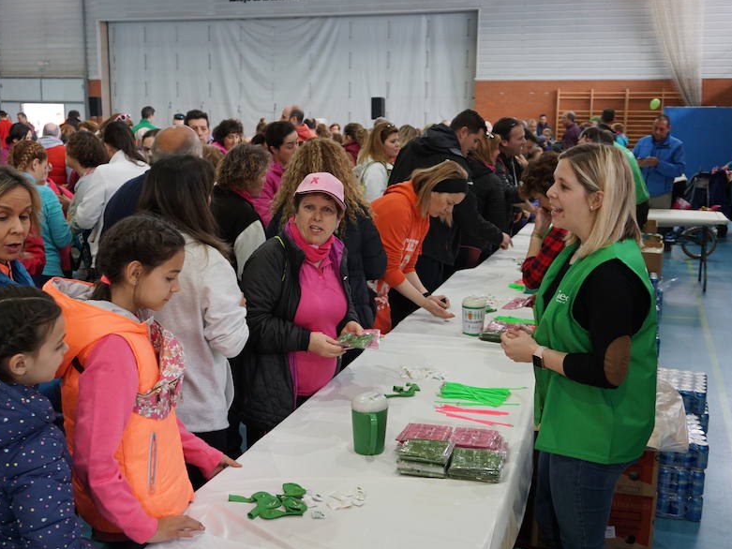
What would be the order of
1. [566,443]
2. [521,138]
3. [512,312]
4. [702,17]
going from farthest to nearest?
[702,17] > [521,138] > [512,312] > [566,443]

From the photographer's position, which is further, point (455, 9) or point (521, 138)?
point (455, 9)

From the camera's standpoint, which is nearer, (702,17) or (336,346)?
(336,346)

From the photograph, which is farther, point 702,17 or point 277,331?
point 702,17

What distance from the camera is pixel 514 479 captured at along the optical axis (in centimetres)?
193

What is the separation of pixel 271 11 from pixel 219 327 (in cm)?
1571

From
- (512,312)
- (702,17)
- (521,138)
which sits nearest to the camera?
(512,312)

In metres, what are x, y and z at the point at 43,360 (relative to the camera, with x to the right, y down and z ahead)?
(-0.62, 0.16, 1.37)

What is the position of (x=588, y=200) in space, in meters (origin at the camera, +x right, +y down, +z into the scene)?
(0.59, -0.20, 1.94)

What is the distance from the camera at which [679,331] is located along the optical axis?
20.2 feet

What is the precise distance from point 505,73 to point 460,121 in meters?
11.0

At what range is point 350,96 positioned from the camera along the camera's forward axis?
16600 mm

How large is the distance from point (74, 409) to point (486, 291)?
9.35 feet

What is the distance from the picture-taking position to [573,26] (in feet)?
49.3

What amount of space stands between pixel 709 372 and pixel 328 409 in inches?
152

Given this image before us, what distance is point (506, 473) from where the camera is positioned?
193cm

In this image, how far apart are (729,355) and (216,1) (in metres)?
14.6

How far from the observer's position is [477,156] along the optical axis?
550 cm

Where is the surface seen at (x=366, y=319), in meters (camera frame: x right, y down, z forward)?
(0.00, 0.19, 3.05)

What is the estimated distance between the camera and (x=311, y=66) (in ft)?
54.9

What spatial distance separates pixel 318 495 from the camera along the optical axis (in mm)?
1777

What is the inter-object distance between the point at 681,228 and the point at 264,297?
849 centimetres

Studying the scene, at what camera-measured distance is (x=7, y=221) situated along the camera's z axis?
6.24ft
